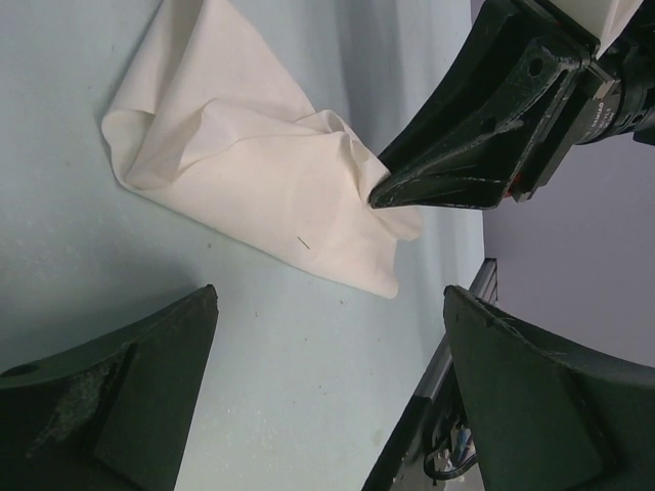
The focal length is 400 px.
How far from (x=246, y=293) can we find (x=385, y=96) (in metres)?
0.20

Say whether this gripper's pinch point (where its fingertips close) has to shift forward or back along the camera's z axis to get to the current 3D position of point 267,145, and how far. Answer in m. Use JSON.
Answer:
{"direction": "forward", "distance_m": 0.023}

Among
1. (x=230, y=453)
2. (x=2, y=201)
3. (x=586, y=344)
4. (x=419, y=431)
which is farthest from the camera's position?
(x=586, y=344)

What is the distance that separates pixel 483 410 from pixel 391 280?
0.632 ft

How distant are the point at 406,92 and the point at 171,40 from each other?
234 mm

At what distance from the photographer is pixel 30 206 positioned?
104 mm

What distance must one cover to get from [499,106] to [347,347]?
6.39 inches

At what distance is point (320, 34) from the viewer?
220 millimetres

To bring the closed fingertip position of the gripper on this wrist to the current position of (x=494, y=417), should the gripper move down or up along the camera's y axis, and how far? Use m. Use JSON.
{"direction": "down", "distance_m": 0.026}

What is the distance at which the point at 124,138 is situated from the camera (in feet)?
0.41

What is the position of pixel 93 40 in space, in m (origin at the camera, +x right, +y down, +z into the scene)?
(-0.070, -0.062, 0.117)

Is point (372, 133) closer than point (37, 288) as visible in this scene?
No

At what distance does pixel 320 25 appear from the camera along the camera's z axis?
0.721 ft

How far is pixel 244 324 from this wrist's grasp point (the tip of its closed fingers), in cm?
4.6

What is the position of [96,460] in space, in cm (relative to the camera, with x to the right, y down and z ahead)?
(-4.5, 4.1, 7.6)

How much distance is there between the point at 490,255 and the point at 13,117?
0.70 meters

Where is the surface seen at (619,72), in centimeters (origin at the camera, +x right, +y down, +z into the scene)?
(16.0, -9.8, 21.9)

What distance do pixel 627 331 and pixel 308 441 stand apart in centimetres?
63.7

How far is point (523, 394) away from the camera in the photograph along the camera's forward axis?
0.284 ft

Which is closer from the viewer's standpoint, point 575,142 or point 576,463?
point 576,463

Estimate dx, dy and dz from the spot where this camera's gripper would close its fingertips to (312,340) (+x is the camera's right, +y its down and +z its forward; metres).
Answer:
(-0.008, 0.032, 0.070)

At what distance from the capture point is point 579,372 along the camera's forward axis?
0.226ft

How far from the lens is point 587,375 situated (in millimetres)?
67

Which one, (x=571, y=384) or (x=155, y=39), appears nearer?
(x=571, y=384)

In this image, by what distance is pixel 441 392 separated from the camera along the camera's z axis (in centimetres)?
42.4

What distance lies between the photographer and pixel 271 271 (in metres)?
0.19

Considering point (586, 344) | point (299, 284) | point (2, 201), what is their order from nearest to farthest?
point (2, 201) < point (299, 284) < point (586, 344)
